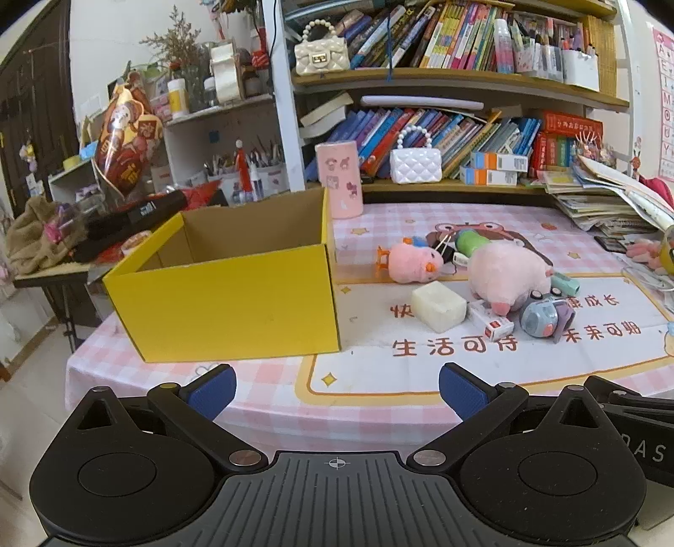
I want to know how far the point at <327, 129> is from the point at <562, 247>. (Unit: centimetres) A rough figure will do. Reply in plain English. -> About 59 cm, straight-line.
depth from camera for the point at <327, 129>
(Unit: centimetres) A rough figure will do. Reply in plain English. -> Close to 70 cm.
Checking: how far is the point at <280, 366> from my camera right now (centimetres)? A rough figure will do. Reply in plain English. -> It's 31 cm away.
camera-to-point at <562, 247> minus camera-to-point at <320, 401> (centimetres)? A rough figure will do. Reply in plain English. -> 20 cm behind.
